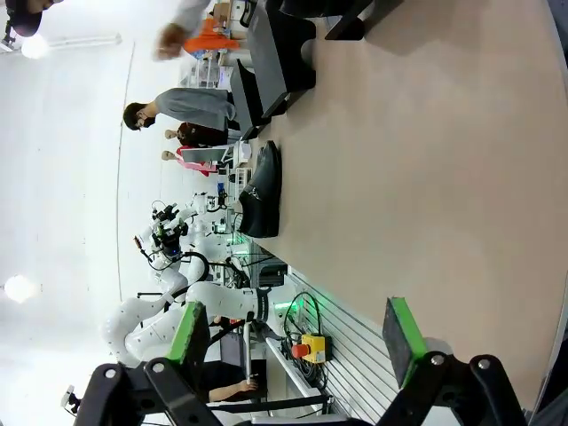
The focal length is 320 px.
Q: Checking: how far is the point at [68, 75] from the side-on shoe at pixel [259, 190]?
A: 5.52 m
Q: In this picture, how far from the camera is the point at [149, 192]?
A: 4.83 m
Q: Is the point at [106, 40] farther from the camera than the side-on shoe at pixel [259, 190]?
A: yes
